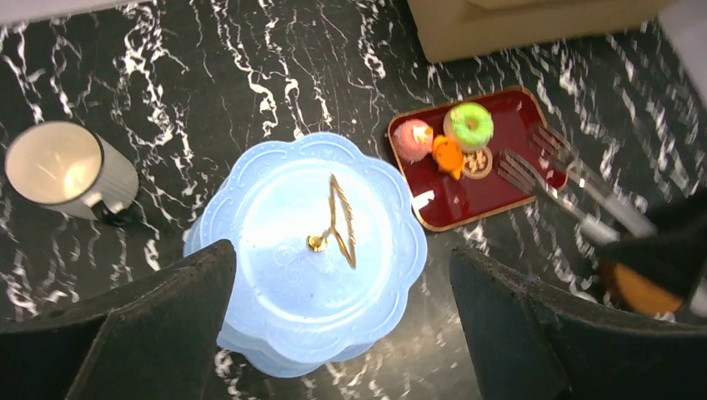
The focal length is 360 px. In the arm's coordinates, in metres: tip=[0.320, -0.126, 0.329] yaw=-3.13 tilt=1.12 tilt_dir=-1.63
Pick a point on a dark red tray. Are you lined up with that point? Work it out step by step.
Dark red tray: pixel (469, 199)
Where the gripper would land if it went straight down: (320, 263)
Gap right in the image ≈ 0.223 m
Gap up in the image ≈ 0.105 m
Image right, in the arm's axes = (cos(yaw), sin(yaw)) = (cos(-3.13), sin(-3.13)) = (-1.000, -0.012)
Image up, in the arm's axes = (-sin(yaw), cos(yaw)) = (0.012, -1.000)
Move = gap right × image right + gap up × image up = 0.223 × (-1.000, -0.012) + 0.105 × (0.012, -1.000) = (-0.222, -0.108) m
New position = tip + move = (0.320, -0.126) + (-0.222, -0.108) = (0.098, -0.234) m
Length of the move = √((-0.222)² + (-0.108)²) = 0.247 m
Lined up (within 0.02 m)? 0.247 ≥ 0.02, so no
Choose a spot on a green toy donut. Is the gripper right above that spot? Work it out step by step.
Green toy donut: pixel (467, 120)
Where the gripper would land if it went straight down: (320, 263)
Gap right in the image ≈ 0.215 m
Gap up in the image ≈ 0.214 m
Image right, in the arm's axes = (cos(yaw), sin(yaw)) = (cos(-3.13), sin(-3.13)) = (-1.000, -0.012)
Image up, in the arm's axes = (-sin(yaw), cos(yaw)) = (0.012, -1.000)
Move = gap right × image right + gap up × image up = 0.215 × (-1.000, -0.012) + 0.214 × (0.012, -1.000) = (-0.212, -0.217) m
New position = tip + move = (0.320, -0.126) + (-0.212, -0.217) = (0.108, -0.343) m
Length of the move = √((-0.212)² + (-0.217)²) = 0.303 m
Lined up (within 0.02 m)? 0.303 ≥ 0.02, so no
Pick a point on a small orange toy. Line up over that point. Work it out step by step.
Small orange toy: pixel (448, 154)
Where the gripper would land if it went straight down: (320, 263)
Gap right in the image ≈ 0.185 m
Gap up in the image ≈ 0.161 m
Image right, in the arm's axes = (cos(yaw), sin(yaw)) = (cos(-3.13), sin(-3.13)) = (-1.000, -0.012)
Image up, in the arm's axes = (-sin(yaw), cos(yaw)) = (0.012, -1.000)
Move = gap right × image right + gap up × image up = 0.185 × (-1.000, -0.012) + 0.161 × (0.012, -1.000) = (-0.183, -0.163) m
New position = tip + move = (0.320, -0.126) + (-0.183, -0.163) = (0.137, -0.289) m
Length of the move = √((-0.183)² + (-0.163)²) = 0.245 m
Lined up to begin with (within 0.02 m)? 0.245 ≥ 0.02, so no
